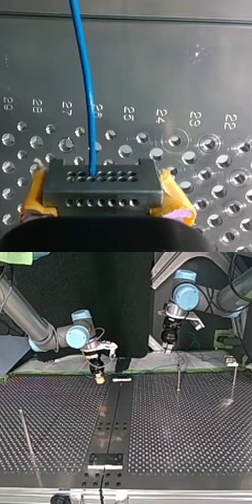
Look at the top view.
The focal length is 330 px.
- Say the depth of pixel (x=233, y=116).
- 20.3 cm
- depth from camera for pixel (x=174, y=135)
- 20.9 cm
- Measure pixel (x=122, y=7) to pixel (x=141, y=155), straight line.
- 9.1 cm
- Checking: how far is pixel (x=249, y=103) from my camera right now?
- 20.1 cm
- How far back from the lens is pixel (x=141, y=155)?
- 21.4 cm
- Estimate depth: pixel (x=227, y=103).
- 20.2 cm
